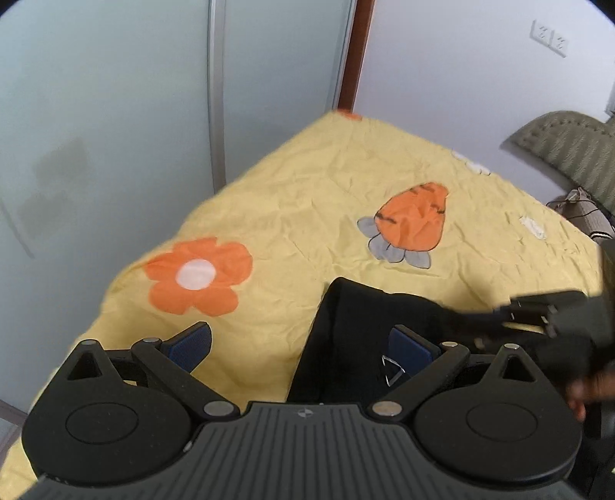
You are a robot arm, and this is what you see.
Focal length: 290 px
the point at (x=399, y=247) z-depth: 33.1cm
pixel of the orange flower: (x=198, y=274)
